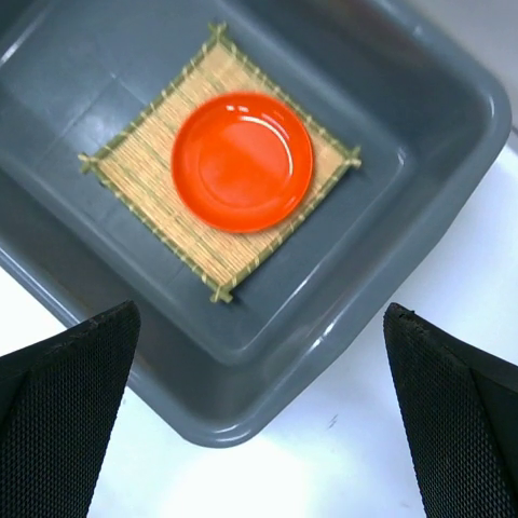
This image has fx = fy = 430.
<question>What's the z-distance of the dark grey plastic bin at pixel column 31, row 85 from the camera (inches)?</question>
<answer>18.8 inches from the camera.</answer>
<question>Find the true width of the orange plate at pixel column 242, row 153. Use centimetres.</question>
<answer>About 15.1 centimetres across.</answer>
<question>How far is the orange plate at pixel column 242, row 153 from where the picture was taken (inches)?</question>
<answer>18.2 inches.</answer>
